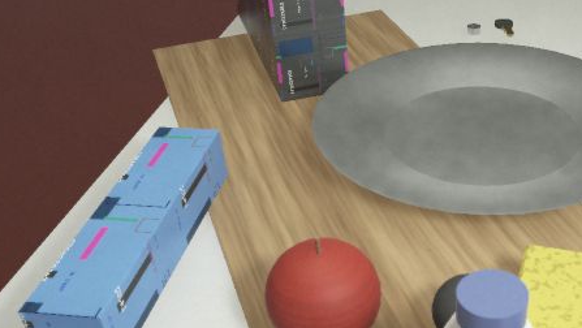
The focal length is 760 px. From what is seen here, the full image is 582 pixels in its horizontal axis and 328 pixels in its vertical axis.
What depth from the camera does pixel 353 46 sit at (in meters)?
0.751

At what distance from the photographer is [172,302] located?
46.7cm

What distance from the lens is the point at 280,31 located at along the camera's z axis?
24.87 inches

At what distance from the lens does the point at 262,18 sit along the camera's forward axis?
2.201 feet

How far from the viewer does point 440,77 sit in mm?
659

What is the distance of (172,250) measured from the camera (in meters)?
0.484
